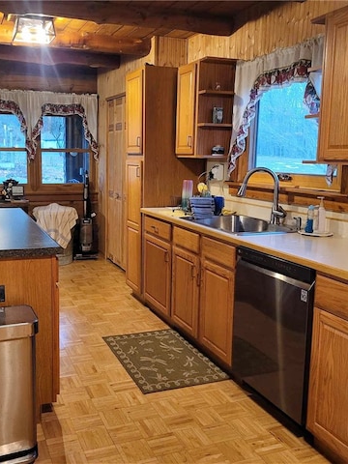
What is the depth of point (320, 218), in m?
2.818
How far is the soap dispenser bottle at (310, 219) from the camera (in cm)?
285.2
